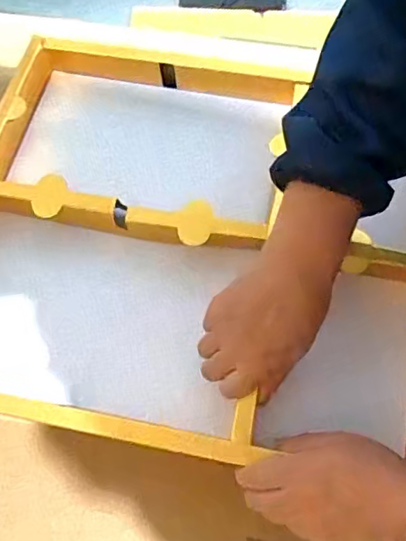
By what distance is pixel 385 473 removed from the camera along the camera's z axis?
0.36 m

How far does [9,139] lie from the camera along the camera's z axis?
0.54m

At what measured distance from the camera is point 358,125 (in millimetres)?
353

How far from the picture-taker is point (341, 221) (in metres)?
0.38

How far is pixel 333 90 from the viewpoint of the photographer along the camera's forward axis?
14.54 inches

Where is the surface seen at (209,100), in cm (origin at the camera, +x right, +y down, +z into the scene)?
(0.9, -18.9, 58.3)

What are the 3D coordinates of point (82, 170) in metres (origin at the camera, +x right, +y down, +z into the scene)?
(-0.123, -0.105, 0.555)

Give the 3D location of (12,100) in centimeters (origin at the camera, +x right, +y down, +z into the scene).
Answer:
(-19.1, -17.3, 54.5)

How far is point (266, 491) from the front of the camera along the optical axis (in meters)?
0.38

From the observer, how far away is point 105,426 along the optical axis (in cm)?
41.6

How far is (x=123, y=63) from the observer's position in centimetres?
57.7

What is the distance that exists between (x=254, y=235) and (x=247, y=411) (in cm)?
15.7

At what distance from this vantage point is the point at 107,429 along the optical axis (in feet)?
1.36
